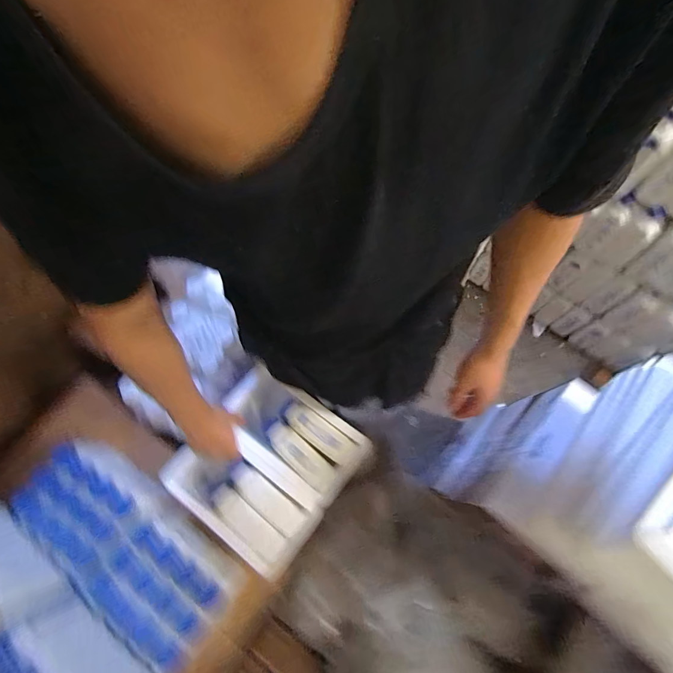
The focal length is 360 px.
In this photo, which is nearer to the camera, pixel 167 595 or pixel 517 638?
pixel 167 595

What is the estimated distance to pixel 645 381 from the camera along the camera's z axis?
505 millimetres

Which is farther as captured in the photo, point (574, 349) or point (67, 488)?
point (574, 349)

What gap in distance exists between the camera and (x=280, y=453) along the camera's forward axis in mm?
657

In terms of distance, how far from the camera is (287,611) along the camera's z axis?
37.34 inches

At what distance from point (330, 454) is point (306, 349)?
0.28 metres

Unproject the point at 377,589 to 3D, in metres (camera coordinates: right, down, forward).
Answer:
(0.112, 0.699, 0.953)

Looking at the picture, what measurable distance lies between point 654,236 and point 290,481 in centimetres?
104.3

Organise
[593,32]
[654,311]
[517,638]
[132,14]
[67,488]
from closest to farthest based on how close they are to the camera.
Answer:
[132,14] → [593,32] → [67,488] → [517,638] → [654,311]

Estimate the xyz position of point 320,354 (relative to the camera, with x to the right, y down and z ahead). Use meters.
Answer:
(-0.022, 0.025, 0.464)

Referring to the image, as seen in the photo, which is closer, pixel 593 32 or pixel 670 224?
pixel 593 32

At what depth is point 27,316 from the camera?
34.56 inches

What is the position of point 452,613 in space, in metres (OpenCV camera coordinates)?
(0.311, 0.743, 0.924)

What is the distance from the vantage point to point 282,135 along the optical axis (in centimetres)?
16.9

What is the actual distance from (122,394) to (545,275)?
2.610 feet

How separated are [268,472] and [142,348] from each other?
1.084ft

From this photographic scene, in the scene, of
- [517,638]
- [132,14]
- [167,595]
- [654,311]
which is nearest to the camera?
[132,14]

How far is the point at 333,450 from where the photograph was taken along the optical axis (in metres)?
0.65

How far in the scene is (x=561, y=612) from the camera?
37.48 inches

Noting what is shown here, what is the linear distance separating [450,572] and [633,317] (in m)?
0.94

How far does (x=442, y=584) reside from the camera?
97.9cm

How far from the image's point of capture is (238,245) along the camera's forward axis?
411 mm

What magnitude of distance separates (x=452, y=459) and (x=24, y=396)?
111.9 cm
